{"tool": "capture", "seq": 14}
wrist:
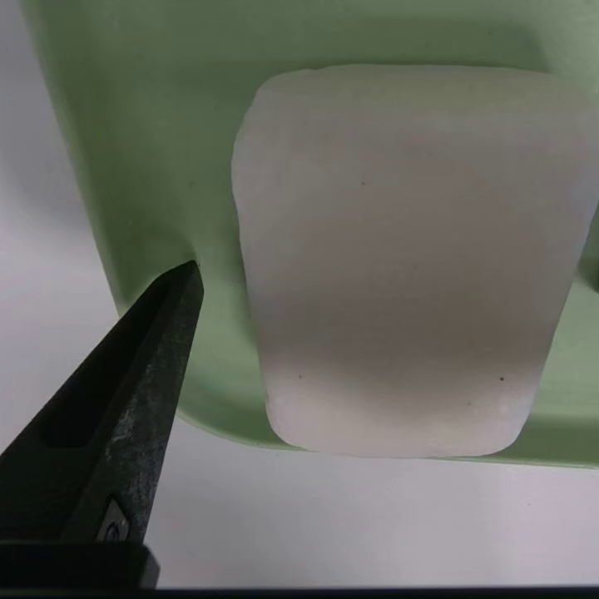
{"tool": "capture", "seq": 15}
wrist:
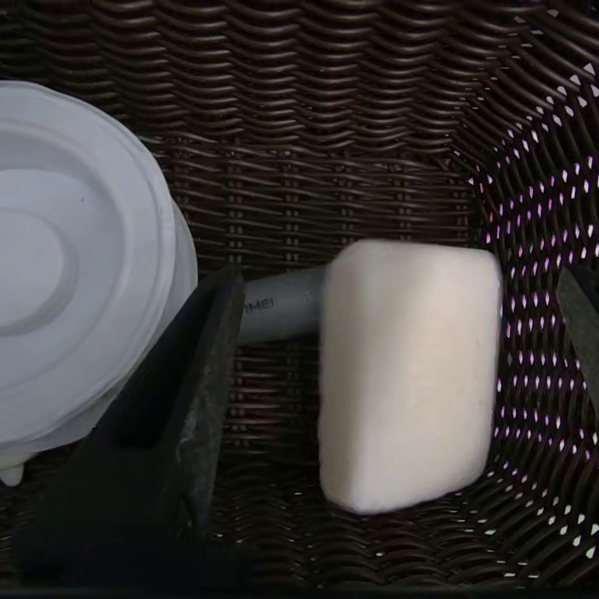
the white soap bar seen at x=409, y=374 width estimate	6.1 centimetres
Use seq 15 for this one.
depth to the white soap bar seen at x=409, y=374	17.0 centimetres
